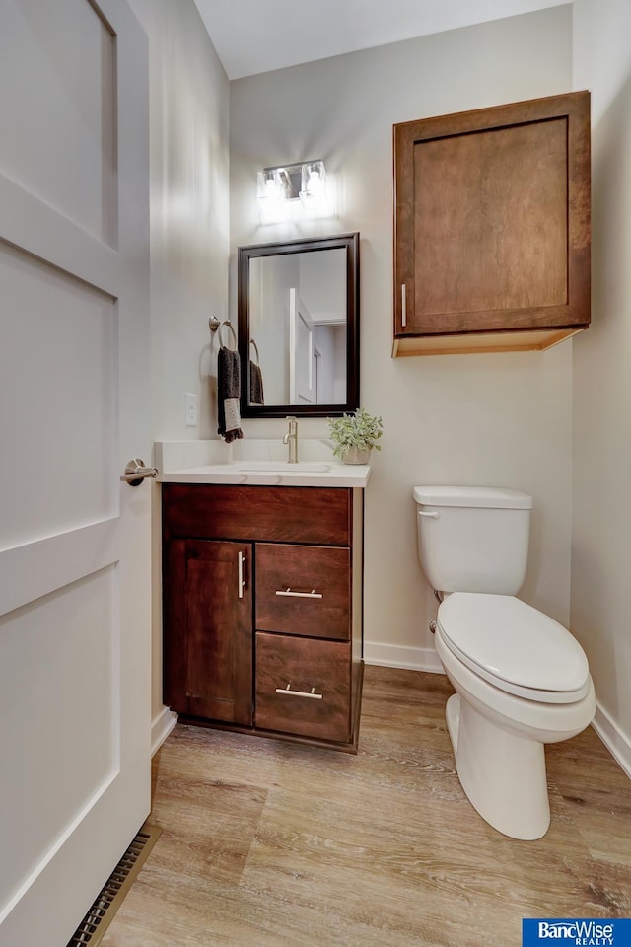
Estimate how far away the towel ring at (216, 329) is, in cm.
168.2
